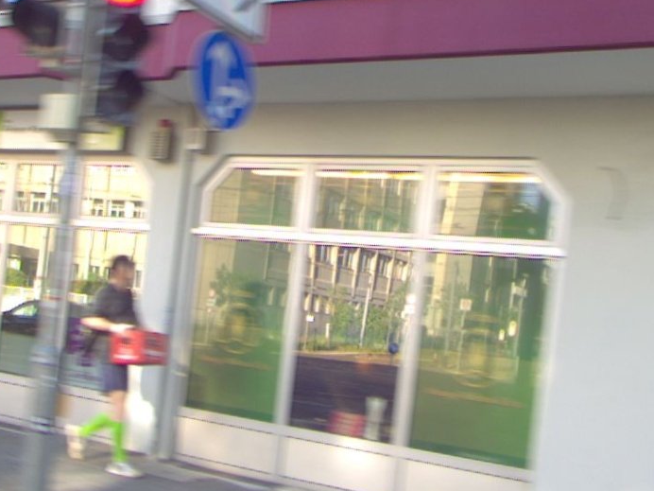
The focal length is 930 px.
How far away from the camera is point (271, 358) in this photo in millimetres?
8601

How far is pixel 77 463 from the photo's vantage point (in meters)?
8.02

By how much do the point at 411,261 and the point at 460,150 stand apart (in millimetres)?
1091

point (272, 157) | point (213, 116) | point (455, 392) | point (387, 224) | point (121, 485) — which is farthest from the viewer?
point (272, 157)

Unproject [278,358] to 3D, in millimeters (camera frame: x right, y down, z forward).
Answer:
(-464, 1008, 8587)

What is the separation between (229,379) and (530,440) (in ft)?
9.46

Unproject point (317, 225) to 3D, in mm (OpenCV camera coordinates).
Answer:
(-105, -161, 8614)

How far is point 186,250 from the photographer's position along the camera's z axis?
9110mm

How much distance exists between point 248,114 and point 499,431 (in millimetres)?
3320

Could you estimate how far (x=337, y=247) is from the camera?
8.68 metres

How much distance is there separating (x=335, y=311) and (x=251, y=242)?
1022mm

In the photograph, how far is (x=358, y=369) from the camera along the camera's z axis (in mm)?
11228

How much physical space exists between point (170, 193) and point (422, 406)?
3279 millimetres

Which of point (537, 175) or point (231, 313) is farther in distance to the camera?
point (231, 313)

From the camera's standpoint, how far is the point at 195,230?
9096 mm

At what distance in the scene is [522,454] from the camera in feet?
24.5

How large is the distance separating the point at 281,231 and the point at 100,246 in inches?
296

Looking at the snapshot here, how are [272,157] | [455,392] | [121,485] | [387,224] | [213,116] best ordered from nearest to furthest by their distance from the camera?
[213,116] → [121,485] → [455,392] → [387,224] → [272,157]

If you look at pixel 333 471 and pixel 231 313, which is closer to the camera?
pixel 333 471

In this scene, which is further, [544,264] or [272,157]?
[272,157]

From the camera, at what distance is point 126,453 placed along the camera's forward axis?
26.6 ft

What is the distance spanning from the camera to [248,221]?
8977 millimetres

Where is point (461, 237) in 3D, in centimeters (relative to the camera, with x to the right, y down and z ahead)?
(111, -5, 795)
